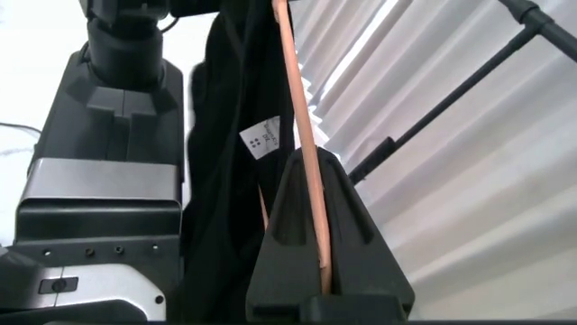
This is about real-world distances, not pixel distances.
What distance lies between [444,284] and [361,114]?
0.979 m

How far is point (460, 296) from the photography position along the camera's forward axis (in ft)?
3.939

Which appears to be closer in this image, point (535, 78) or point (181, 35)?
point (535, 78)

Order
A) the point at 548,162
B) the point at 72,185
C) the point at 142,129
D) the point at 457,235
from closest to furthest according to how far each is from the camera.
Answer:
the point at 72,185 < the point at 142,129 < the point at 548,162 < the point at 457,235

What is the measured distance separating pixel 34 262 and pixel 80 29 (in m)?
1.535

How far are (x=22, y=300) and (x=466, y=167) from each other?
1.416m

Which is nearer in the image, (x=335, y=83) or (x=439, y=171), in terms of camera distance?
(x=439, y=171)

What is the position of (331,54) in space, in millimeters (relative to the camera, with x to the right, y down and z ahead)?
(314, -756, 2025)

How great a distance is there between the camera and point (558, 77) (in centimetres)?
95.0

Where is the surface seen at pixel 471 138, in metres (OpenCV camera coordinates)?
(0.774, -0.104, 1.203)

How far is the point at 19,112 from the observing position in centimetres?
101.4

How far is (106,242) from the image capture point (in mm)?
308

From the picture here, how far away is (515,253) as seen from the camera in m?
1.041

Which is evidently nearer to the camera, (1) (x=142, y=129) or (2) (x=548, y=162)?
(1) (x=142, y=129)

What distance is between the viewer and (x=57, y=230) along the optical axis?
290 mm

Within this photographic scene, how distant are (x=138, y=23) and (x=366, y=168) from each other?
679mm

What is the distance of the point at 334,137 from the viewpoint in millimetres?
1854

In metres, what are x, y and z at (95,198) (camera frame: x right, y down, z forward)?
(-0.200, 0.036, 0.303)

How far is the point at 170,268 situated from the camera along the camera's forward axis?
12.38 inches

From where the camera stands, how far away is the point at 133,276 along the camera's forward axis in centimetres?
28.5

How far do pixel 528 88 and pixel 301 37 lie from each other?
5.517 ft

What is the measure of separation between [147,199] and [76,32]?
1.491 metres

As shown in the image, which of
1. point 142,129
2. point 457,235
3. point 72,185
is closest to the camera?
point 72,185
